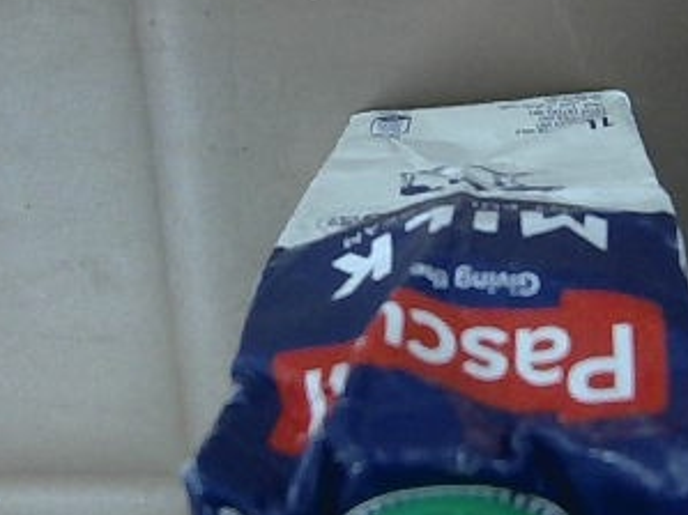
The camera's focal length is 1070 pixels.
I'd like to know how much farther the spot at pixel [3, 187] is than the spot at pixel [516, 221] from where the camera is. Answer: The gap is 15.3 centimeters.
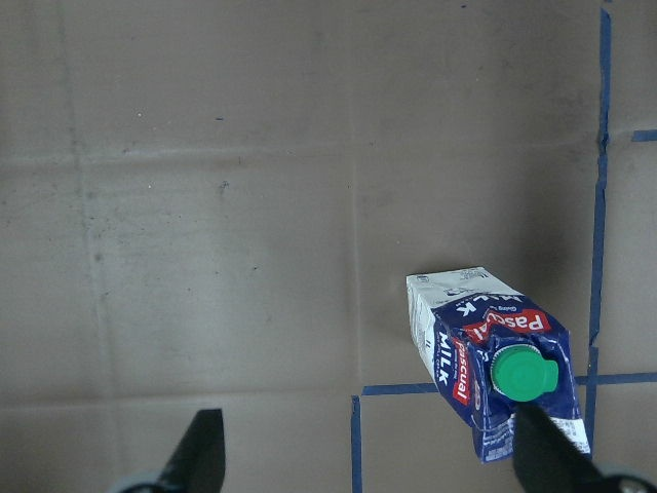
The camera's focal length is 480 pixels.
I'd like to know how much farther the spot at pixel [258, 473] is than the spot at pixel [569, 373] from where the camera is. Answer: The gap is 21.9 centimeters.
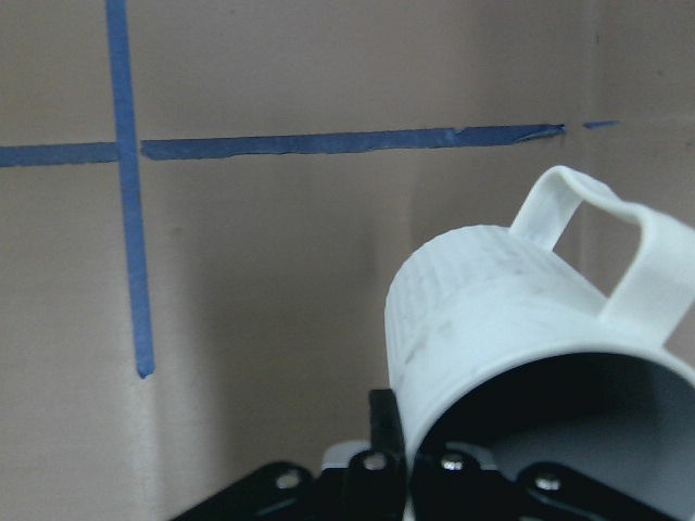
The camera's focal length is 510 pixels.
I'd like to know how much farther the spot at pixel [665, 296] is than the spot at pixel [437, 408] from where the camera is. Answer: The gap is 2.2 centimeters.
